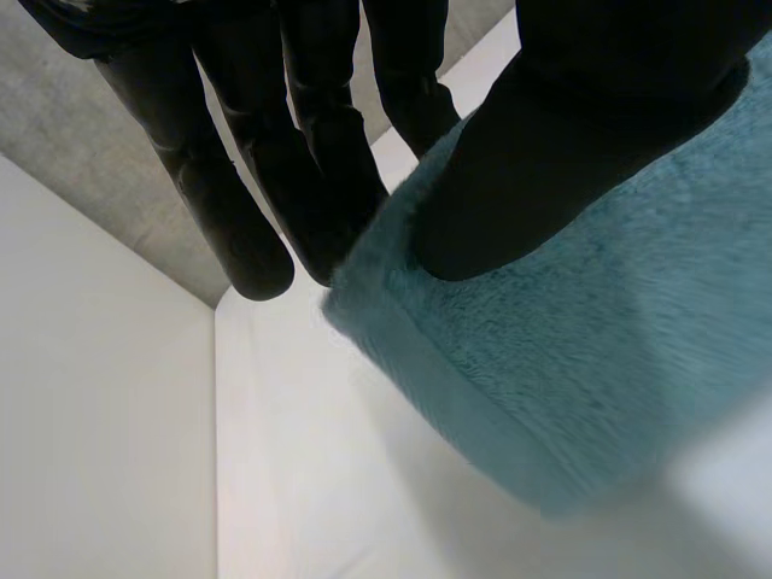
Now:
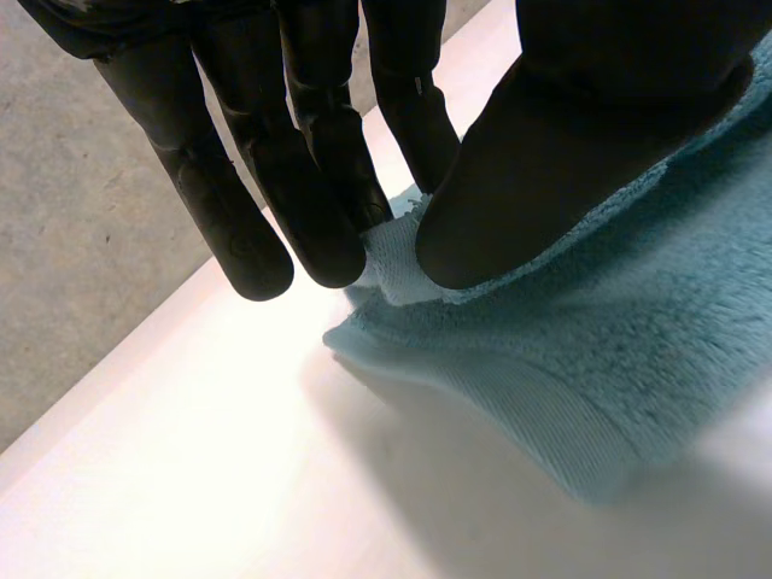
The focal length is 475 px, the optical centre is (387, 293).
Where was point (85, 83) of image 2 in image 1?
out of view
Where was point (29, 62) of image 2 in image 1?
out of view
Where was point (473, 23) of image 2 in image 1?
out of view
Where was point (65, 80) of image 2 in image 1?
out of view
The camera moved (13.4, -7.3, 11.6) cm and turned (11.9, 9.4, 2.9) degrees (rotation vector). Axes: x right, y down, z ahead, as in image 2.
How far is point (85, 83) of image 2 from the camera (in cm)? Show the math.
Same point in image 1: out of view, so can't triangulate
Estimated depth ≈ 52.6 cm
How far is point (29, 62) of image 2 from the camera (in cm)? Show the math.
Same point in image 1: out of view, so can't triangulate
Estimated depth ≈ 50.0 cm
